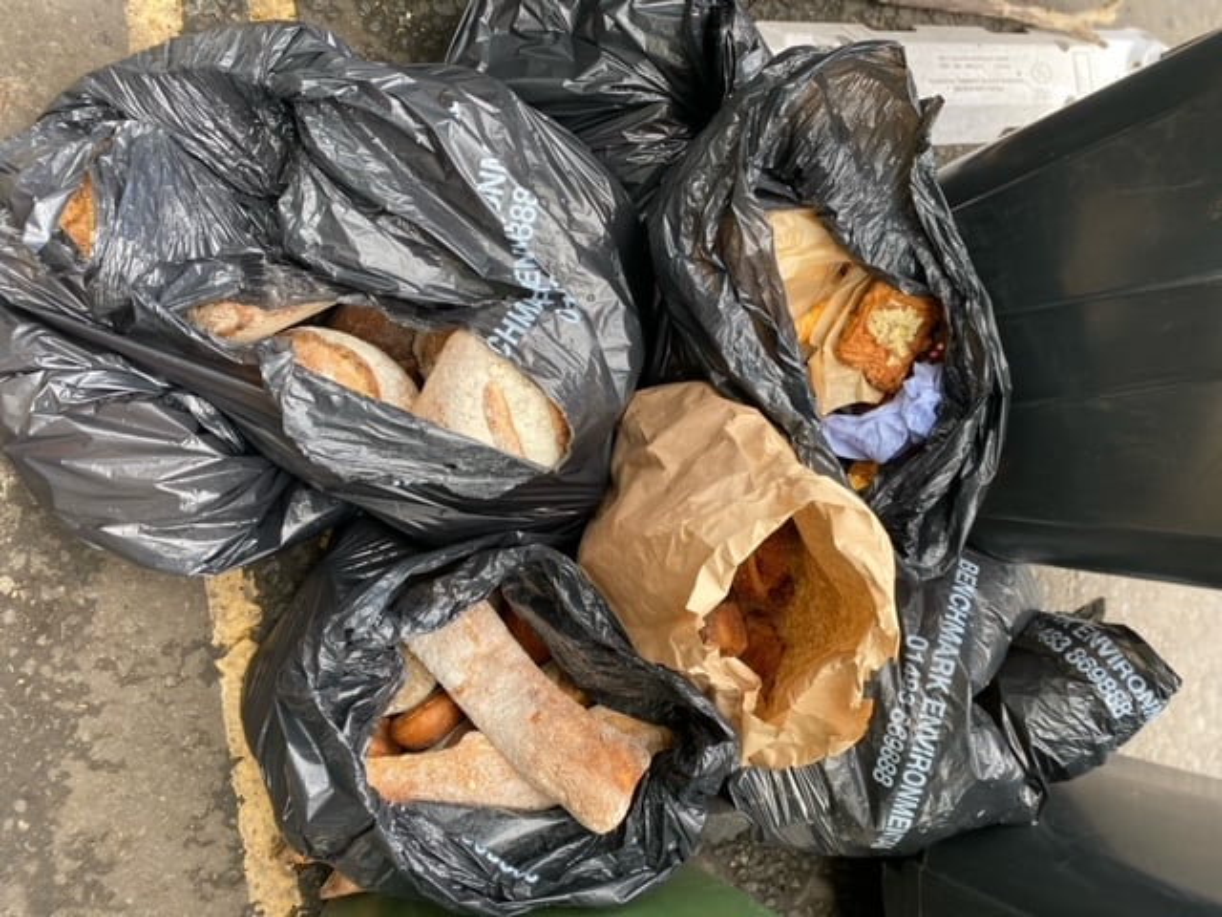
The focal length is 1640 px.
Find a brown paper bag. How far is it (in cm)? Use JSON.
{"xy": [699, 551], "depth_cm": 164.1}
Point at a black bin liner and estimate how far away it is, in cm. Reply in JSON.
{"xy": [879, 222], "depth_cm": 183.7}
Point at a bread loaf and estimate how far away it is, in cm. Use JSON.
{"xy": [487, 768], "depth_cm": 179.9}
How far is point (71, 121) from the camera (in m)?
1.708
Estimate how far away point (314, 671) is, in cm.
173.1
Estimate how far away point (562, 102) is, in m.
1.941
